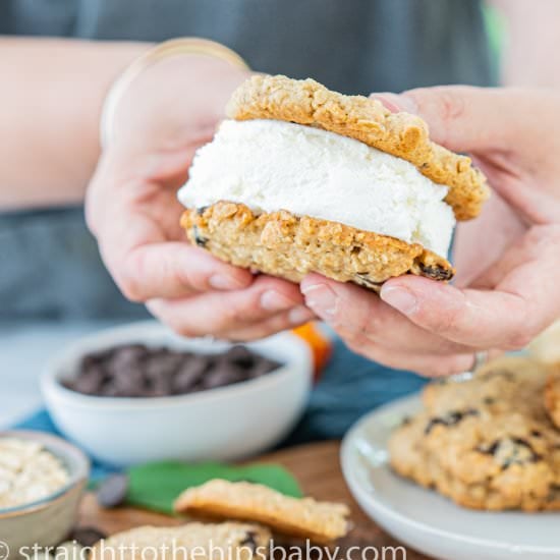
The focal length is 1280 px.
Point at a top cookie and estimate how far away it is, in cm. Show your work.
Location: (364, 130)
Edge pixels: (245, 81), (486, 183)
Size in the image = sqrt((486 - 245)^2 + (183 - 81)^2) = 262 px
Actual size ≈ 8.2 cm
Depth = focal length * actual size / size in the image = 1280 * 8.2 / 262 = 40.1 cm
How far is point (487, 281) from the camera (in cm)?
49.0
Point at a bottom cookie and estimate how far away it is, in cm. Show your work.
Location: (308, 246)
Edge pixels: (181, 224), (452, 271)
Size in the image = sqrt((452 - 181)^2 + (271 - 224)^2) = 275 px
Actual size ≈ 9.1 cm
Depth = focal length * actual size / size in the image = 1280 * 9.1 / 275 = 42.4 cm
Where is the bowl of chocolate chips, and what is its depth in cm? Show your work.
Location: (176, 394)
Edge pixels: (44, 396), (309, 390)
Size in the image = sqrt((309 - 44)^2 + (396 - 390)^2) = 265 px
Actual size ≈ 12.1 cm
Depth = focal length * actual size / size in the image = 1280 * 12.1 / 265 = 58.4 cm
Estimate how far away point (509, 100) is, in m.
0.47
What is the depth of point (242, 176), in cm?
42.7
